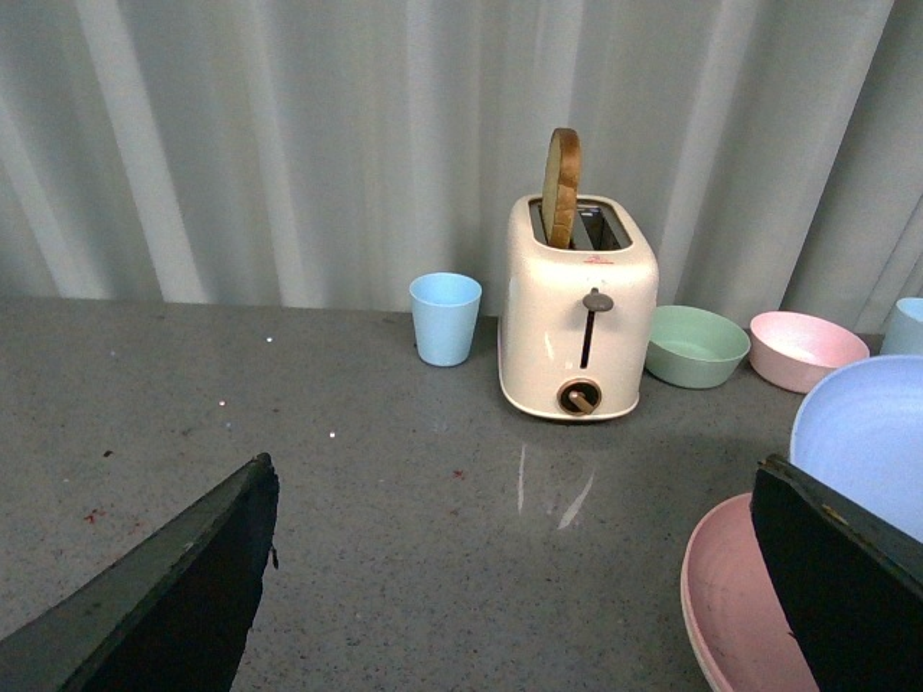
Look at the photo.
how far should the hand go to the side and up or down to be in front of the pink round matte plate at (726, 640)
Give it in inches.
Right 6.4in, down 10.7in
how far in front of the tool tip is the pink round matte plate at (726, 640), along the approach
Give it in inches.
5.8in
Would moving the gripper 4in in its pointing direction leave it still before the light blue plate at (857, 436)?
Yes
I want to know the distance between the gripper fingertips and the toaster at (581, 302). Give it in inches.
15.7in
